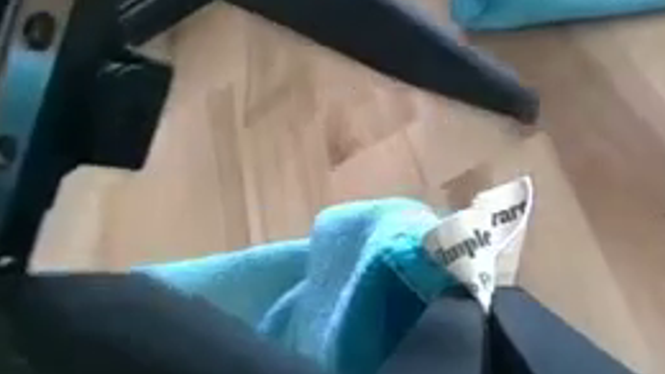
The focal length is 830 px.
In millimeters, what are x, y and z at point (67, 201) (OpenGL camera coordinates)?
(-143, -8, -465)

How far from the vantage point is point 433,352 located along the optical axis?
0.274 ft

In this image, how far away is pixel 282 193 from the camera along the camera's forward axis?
1.222 ft

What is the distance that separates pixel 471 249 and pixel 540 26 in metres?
0.27

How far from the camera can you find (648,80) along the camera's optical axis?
30.0 cm

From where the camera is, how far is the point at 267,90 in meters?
0.42

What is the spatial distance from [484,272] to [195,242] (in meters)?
0.29

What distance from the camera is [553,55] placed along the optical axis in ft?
1.09

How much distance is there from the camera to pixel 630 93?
301 millimetres

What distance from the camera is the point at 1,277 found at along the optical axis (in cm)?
12.0

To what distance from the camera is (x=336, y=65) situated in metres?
0.41

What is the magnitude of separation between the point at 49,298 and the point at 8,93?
0.03 metres

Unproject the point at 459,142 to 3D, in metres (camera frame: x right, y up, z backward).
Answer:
(0.052, 0.018, -0.334)

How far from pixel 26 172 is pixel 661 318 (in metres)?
0.19

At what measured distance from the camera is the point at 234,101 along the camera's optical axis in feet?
1.43

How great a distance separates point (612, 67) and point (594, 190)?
0.06 meters

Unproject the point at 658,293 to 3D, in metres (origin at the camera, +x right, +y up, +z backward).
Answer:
(0.102, -0.033, -0.252)
